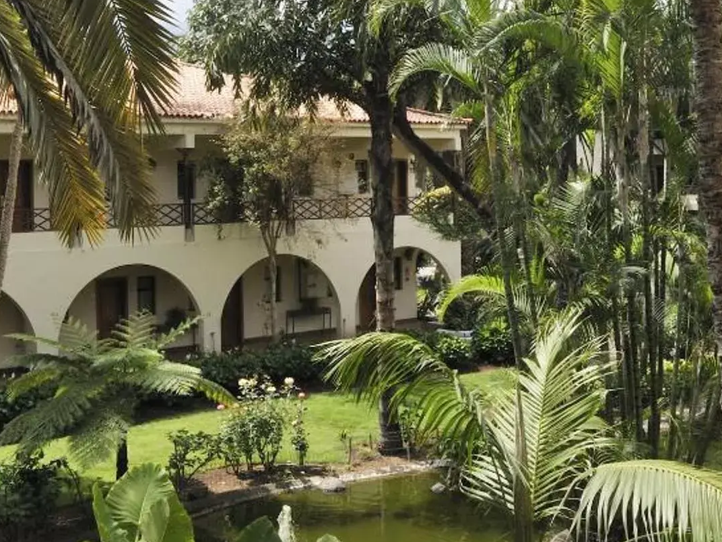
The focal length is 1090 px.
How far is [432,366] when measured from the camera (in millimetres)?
6396

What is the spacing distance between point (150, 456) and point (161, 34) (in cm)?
1125

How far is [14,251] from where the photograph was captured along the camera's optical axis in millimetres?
19678

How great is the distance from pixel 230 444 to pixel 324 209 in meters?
9.80

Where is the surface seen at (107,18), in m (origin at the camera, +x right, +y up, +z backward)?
(-1.20, 1.18, -5.08)

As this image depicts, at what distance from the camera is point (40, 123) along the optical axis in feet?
17.1

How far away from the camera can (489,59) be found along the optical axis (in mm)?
10340

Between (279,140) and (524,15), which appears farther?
(279,140)

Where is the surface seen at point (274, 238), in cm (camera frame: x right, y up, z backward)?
(-185, 68, -2285)

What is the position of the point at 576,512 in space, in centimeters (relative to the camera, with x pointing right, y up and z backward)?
(105, -119, -546)

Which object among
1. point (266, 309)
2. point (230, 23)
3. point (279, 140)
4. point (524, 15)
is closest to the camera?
point (524, 15)

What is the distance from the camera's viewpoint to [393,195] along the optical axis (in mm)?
19805

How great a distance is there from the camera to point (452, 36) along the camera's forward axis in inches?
473

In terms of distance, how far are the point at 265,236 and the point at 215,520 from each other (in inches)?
399

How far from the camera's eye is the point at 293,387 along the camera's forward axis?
18503 millimetres

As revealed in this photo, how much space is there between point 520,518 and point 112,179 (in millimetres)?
2810

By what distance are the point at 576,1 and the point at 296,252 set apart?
13105 millimetres

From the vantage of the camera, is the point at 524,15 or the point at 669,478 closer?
the point at 669,478

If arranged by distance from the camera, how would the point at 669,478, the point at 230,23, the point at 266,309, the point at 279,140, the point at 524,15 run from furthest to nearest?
the point at 266,309, the point at 279,140, the point at 230,23, the point at 524,15, the point at 669,478

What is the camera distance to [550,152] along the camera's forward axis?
1325cm

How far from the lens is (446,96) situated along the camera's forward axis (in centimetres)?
1653

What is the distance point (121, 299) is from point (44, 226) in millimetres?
3091

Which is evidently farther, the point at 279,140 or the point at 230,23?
the point at 279,140
